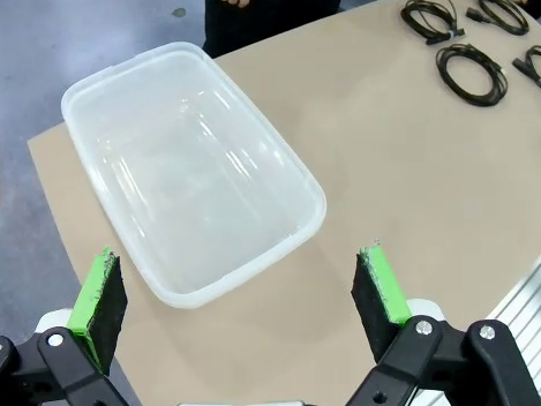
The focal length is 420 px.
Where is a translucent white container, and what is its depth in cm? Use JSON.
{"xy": [209, 198], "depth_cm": 56.3}
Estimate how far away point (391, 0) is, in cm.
85.5
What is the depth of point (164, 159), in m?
0.59
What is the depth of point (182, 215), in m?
0.55
